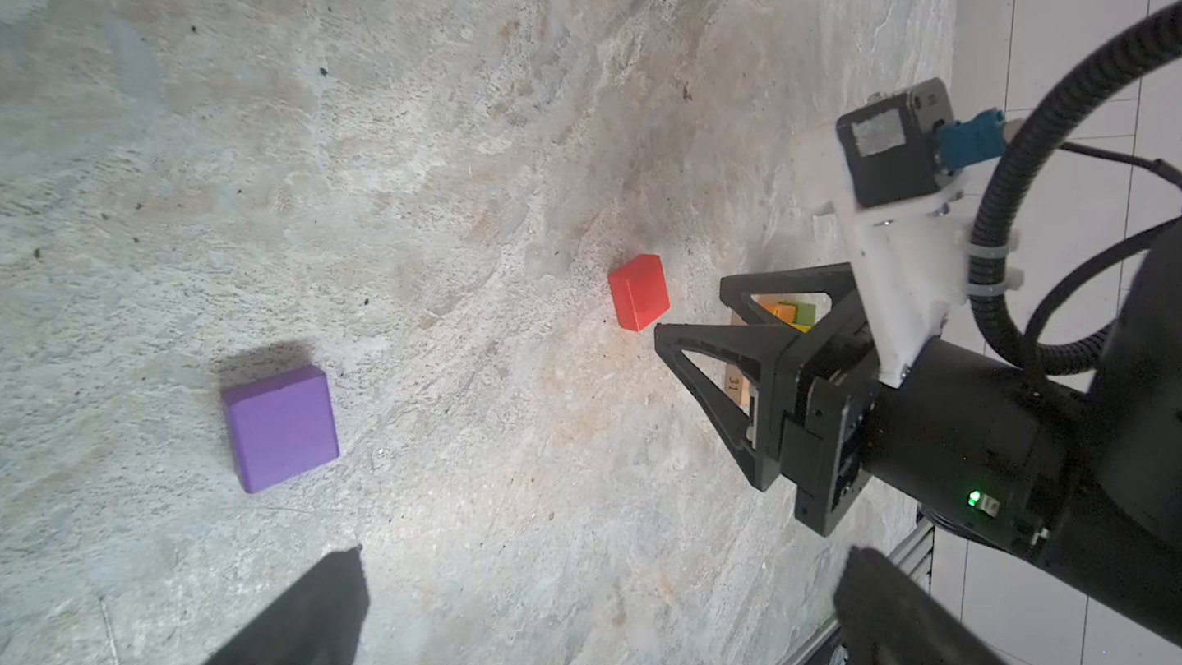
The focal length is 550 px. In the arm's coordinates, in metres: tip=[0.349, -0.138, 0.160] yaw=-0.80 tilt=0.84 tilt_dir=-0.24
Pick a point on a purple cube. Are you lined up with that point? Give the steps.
Purple cube: pixel (277, 413)
Going straight down, the gripper lands at: (325, 404)
Error right in the image ≈ -0.015 m
Error up in the image ≈ 0.000 m
Image right, in the arm's axes = (cos(yaw), sin(yaw)) = (cos(-0.80), sin(-0.80)) = (0.697, -0.717)
Image up, in the arm's axes = (-sin(yaw), cos(yaw)) = (0.717, 0.697)
Move = error right × image right + error up × image up = -0.015 × (0.697, -0.717) + 0.000 × (0.717, 0.697) = (-0.010, 0.011) m
Goal = tip + move = (0.349, -0.138) + (-0.010, 0.011) = (0.339, -0.127) m
Distance to move = √((-0.010)² + 0.011²) = 0.015 m
Lined up (within 0.02 m)? 0.015 < 0.02, so yes
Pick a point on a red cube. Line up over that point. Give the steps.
Red cube: pixel (639, 286)
Going straight down, the gripper lands at: (325, 404)
Error right in the image ≈ 0.159 m
Error up in the image ≈ 0.027 m
Image right, in the arm's axes = (cos(yaw), sin(yaw)) = (cos(-0.80), sin(-0.80)) = (0.697, -0.717)
Image up, in the arm's axes = (-sin(yaw), cos(yaw)) = (0.717, 0.697)
Move = error right × image right + error up × image up = 0.159 × (0.697, -0.717) + 0.027 × (0.717, 0.697) = (0.130, -0.095) m
Goal = tip + move = (0.349, -0.138) + (0.130, -0.095) = (0.479, -0.233) m
Distance to move = √(0.130² + (-0.095)²) = 0.161 m
Already lined up (within 0.02 m)? 0.161 ≥ 0.02, so no
